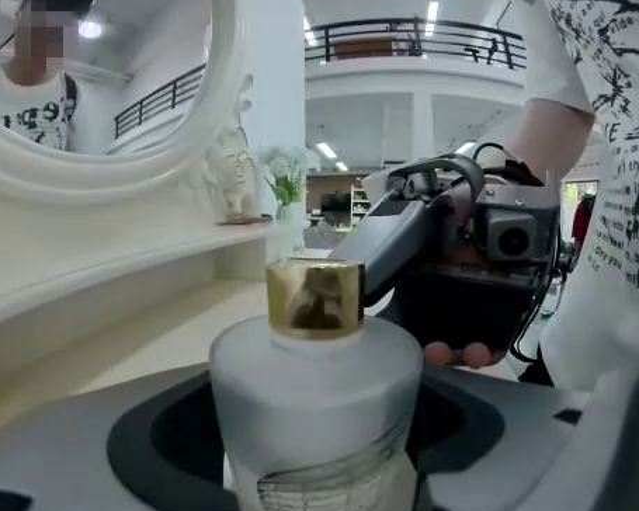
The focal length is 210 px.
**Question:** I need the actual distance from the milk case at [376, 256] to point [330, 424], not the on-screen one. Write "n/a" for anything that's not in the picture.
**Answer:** n/a

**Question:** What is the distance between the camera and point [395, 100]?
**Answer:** About 252.6 cm from the camera.

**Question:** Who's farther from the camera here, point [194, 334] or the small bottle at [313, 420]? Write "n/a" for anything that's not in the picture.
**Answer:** Point [194, 334], by depth.

